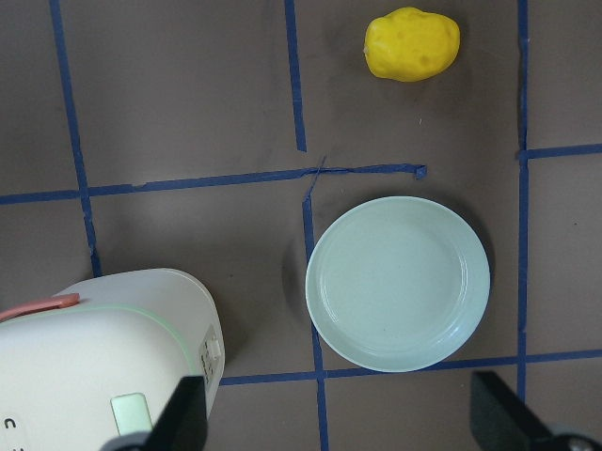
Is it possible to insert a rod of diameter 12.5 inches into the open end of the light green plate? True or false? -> false
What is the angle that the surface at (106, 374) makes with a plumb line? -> 84 deg
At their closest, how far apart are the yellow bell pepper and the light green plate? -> 4.5 inches
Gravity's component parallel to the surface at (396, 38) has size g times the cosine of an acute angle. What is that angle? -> 83 deg
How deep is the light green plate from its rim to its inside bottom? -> 0.6 inches
